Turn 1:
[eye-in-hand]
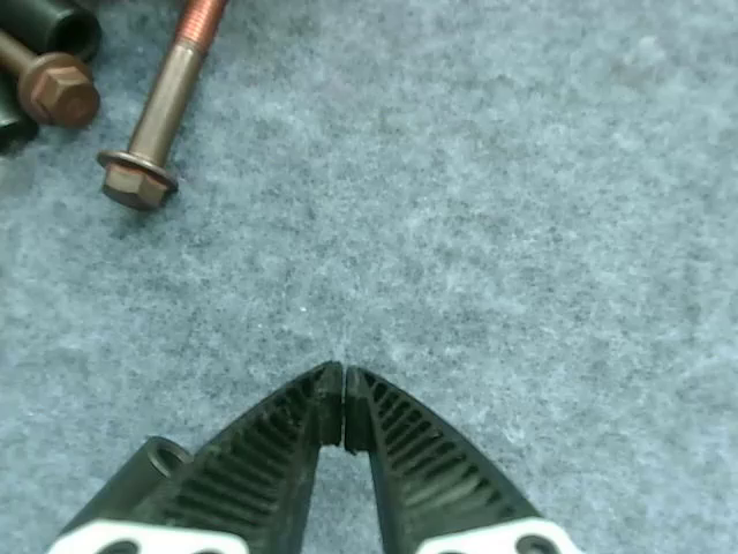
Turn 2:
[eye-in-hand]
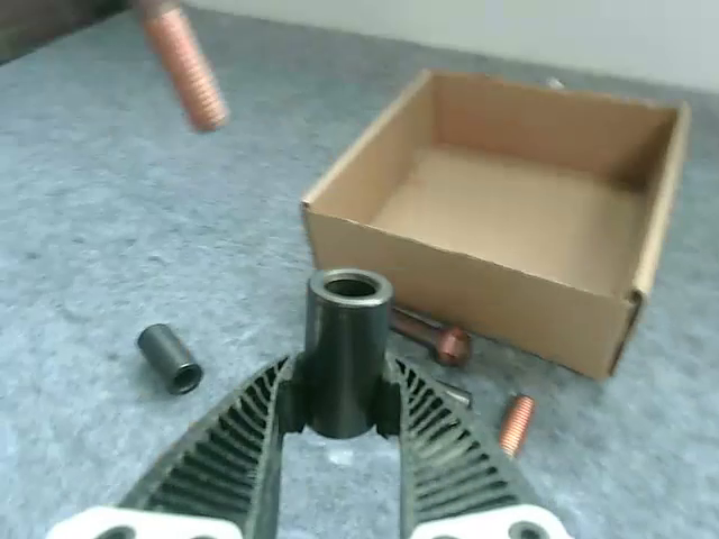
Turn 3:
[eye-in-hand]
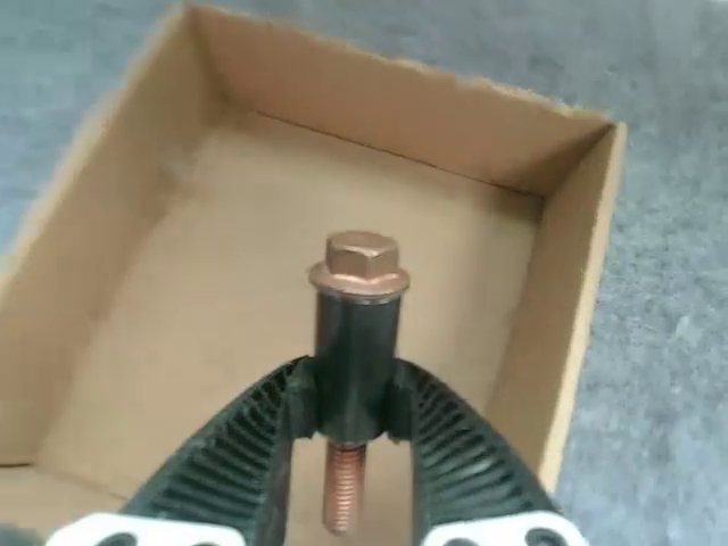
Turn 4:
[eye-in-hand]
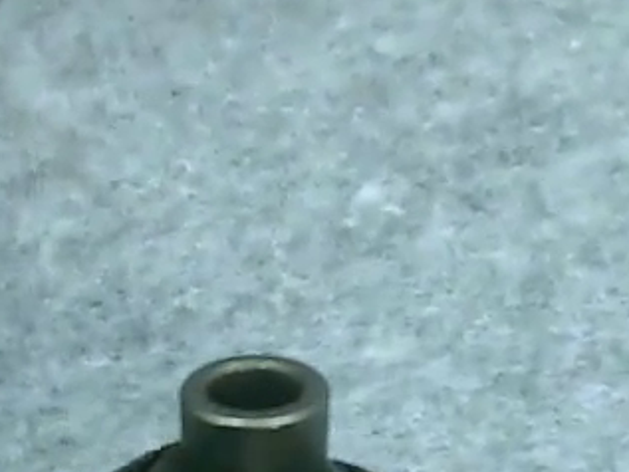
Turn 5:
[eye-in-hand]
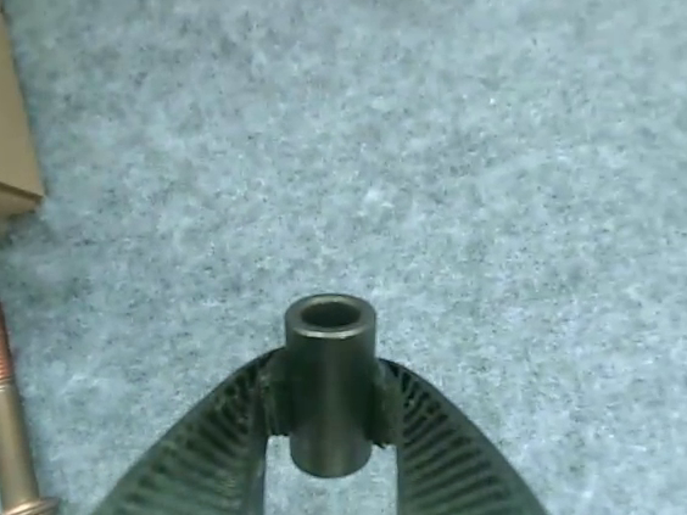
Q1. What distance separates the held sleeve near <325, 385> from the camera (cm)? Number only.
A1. 10.8

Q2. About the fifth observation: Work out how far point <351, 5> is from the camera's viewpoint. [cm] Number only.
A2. 17.5

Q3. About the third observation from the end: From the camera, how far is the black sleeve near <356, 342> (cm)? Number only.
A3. 10.4

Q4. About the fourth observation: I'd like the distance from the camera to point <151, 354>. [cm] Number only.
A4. 16.8

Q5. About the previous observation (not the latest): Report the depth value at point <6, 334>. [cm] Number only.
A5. 17.0

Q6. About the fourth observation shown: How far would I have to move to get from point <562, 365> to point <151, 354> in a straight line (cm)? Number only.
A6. 7.7

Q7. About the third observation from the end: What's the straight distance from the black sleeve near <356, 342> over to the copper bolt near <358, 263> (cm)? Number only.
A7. 1.7

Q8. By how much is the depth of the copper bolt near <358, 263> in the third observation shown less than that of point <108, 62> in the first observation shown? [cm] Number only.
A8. 5.4

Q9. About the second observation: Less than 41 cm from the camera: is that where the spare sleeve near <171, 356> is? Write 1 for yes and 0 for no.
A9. 1

